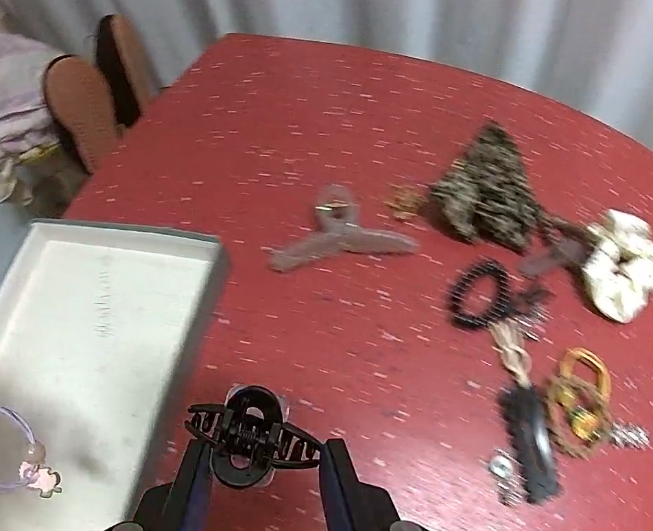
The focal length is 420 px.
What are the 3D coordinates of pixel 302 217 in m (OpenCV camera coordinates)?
(-0.019, -0.040, 0.354)

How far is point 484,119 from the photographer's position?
0.419 metres

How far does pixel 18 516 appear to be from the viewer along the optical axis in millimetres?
223

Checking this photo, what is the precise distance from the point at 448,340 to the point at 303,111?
27.8 centimetres

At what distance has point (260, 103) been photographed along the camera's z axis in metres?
0.443

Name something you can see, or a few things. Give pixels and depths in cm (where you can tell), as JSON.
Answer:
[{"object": "lilac hair tie", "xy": [1, 456]}, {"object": "cream scrunchie", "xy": [625, 271]}, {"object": "black coil tie", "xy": [481, 291]}, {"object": "black barrette", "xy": [529, 435], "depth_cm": 24.5}, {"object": "red table", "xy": [309, 106], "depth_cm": 43.5}, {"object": "white tray", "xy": [110, 305], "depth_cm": 31.4}]

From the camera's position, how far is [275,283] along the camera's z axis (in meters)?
0.323

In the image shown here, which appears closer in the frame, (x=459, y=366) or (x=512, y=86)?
(x=459, y=366)

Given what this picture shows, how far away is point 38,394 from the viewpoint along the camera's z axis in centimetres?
27.6

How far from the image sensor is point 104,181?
40.0 centimetres

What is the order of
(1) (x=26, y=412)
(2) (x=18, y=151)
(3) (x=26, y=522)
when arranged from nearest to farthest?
(3) (x=26, y=522) → (1) (x=26, y=412) → (2) (x=18, y=151)

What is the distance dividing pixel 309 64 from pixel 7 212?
84.5 centimetres

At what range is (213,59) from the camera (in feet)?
1.666

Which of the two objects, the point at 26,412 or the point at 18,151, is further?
the point at 18,151

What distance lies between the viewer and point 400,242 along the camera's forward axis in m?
0.312

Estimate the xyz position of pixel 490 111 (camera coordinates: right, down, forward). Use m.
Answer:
(0.184, -0.177, 0.426)

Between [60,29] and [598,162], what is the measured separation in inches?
39.07

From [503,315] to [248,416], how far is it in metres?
0.236
